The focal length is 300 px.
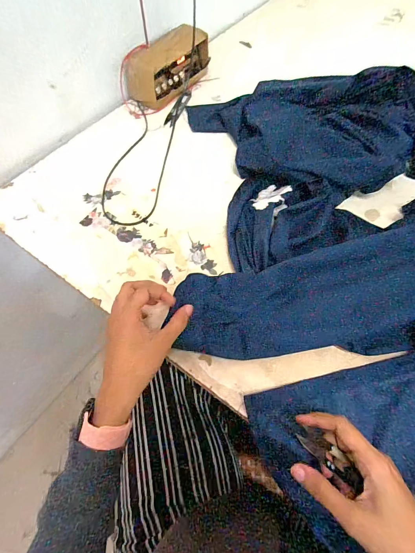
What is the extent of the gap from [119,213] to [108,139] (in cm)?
18.7

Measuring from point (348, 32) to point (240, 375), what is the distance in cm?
93.6

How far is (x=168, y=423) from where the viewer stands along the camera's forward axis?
498 millimetres

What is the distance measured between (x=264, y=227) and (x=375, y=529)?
0.338 meters

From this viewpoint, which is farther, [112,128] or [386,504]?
[112,128]

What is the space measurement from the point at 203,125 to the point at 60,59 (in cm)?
26.2

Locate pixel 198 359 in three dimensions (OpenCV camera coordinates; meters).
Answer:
(-0.011, 0.106, 0.387)

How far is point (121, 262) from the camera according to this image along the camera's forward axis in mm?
455

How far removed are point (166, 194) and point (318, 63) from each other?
0.572 m

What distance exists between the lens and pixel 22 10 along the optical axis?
0.438 metres

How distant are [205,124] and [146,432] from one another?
0.566 metres

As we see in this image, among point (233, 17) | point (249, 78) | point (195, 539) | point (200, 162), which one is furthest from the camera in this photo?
point (233, 17)

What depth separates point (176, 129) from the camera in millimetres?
596

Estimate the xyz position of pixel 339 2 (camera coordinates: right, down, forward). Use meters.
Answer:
(0.376, -0.780, 0.864)

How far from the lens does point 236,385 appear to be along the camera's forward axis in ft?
1.205

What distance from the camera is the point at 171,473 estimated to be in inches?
17.96

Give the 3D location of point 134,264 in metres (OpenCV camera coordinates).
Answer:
(-0.109, -0.018, 0.455)

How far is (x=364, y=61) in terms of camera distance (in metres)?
0.762

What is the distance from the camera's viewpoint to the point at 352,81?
53.9 cm

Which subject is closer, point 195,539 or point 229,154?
point 195,539

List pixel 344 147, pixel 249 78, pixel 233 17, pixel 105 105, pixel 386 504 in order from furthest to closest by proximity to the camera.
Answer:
pixel 233 17, pixel 249 78, pixel 105 105, pixel 344 147, pixel 386 504

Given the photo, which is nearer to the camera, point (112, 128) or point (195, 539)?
point (195, 539)

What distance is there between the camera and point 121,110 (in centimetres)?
62.1
